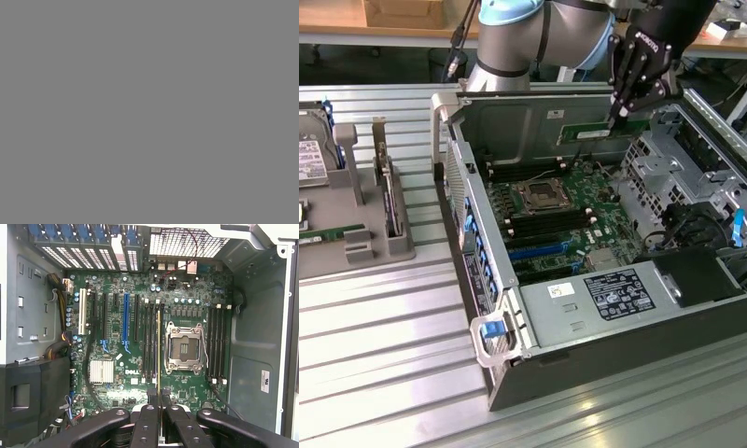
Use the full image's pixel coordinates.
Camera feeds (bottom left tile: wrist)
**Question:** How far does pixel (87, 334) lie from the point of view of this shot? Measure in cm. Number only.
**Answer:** 35.4

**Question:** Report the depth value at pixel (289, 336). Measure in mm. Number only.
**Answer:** 214

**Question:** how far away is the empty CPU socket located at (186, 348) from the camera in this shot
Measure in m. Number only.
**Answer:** 0.359

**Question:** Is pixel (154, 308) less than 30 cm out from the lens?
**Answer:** no

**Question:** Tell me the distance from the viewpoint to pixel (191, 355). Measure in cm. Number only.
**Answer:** 36.0

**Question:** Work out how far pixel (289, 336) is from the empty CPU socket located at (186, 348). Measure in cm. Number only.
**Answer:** 17.3

